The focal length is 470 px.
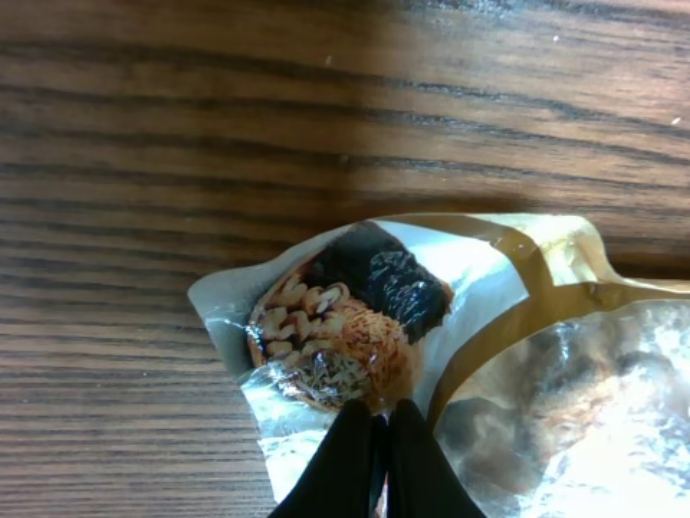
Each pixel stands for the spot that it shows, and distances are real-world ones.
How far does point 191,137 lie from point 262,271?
2.4cm

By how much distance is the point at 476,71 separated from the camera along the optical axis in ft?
0.22

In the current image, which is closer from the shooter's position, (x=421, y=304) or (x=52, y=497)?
(x=421, y=304)

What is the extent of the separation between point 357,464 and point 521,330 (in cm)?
3.9

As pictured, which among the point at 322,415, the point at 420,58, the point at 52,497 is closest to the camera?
the point at 420,58

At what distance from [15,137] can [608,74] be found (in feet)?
0.29

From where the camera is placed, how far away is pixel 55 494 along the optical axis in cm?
10.9

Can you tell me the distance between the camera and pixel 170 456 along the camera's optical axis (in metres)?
0.10

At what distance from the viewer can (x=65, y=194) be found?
75mm

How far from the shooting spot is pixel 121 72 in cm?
6.7

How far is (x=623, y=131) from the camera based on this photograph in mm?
73

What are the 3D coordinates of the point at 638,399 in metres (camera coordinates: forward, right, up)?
(0.089, 0.059, -0.028)

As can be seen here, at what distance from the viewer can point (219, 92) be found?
0.07 m

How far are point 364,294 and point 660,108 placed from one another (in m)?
0.06

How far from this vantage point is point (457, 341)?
8.4 centimetres

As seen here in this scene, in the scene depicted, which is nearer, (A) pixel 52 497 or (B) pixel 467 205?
(B) pixel 467 205

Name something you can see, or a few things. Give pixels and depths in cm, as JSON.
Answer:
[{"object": "bag", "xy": [513, 359], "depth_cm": 8.6}]

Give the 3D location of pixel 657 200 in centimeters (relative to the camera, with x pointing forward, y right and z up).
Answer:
(7.9, 5.5, 1.0)
